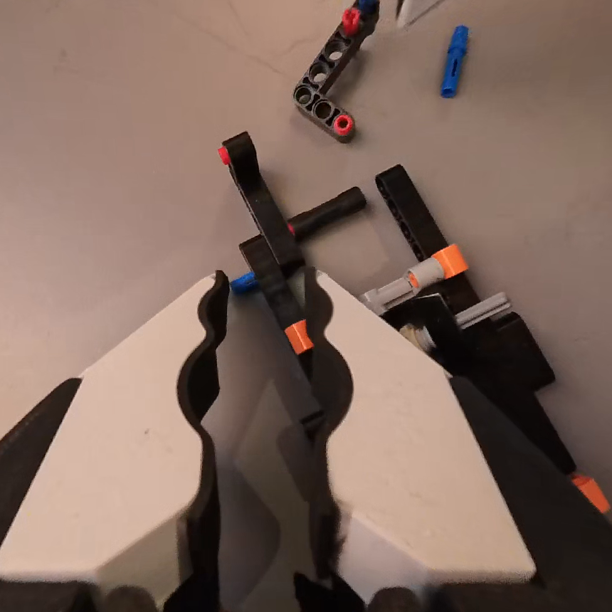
What's the distance to the spot at pixel (x=396, y=432) from the camera position? (in cm) Number only.
Answer:
8.3
Is it the case that the spot at pixel (x=389, y=545) is closer to the camera than the spot at pixel (x=81, y=79)? Reply YES or NO.
Answer:
YES.
Need depth of the spot at pixel (x=167, y=131) from the camera. (in cm) Number only.
Answer:
16.8
